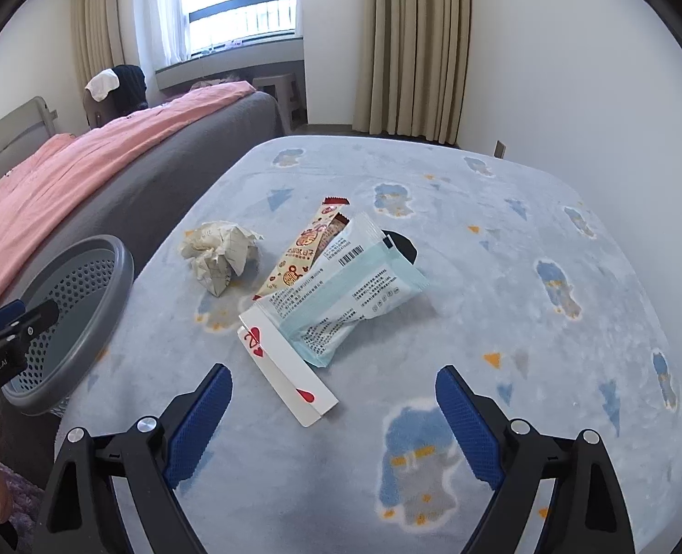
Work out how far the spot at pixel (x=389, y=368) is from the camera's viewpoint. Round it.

about 19 cm

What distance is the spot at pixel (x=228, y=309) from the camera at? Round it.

about 23 cm

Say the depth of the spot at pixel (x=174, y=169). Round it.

about 54 cm

